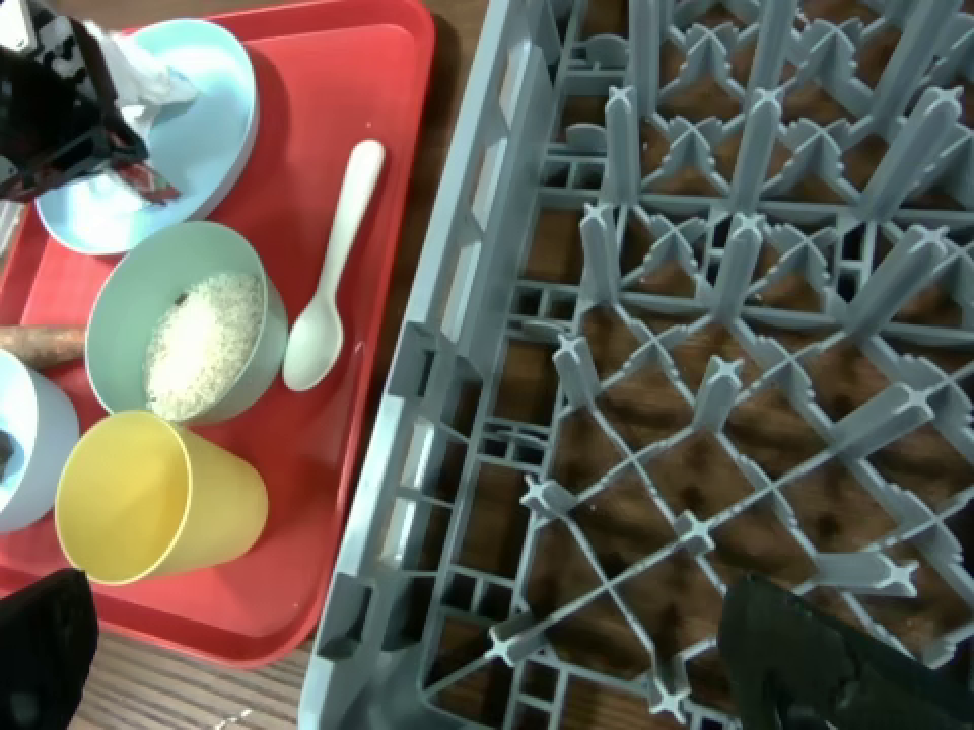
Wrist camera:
> If the end effector wanted to touch the red serving tray at (339,51), how should it shift along each of its own axes (cm)?
4.8 cm left, then 7.9 cm up, then 40.8 cm forward
> How far in front of the tool tip does the rice at (203,337) sit along the tool axis, ignoring sideways offset (cm)?
29.0 cm
> You're trying to reach the rice at (203,337). Move left or right?
Left
